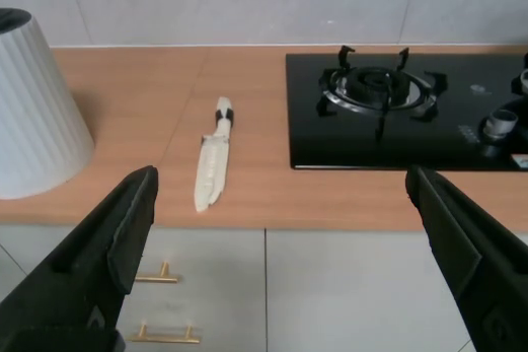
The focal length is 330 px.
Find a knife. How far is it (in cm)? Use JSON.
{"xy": [213, 156], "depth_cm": 47.9}
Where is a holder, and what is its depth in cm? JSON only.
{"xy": [5, 102], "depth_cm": 37.6}
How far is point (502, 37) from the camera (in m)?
0.795
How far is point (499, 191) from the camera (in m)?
0.445
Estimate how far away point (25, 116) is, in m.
0.398
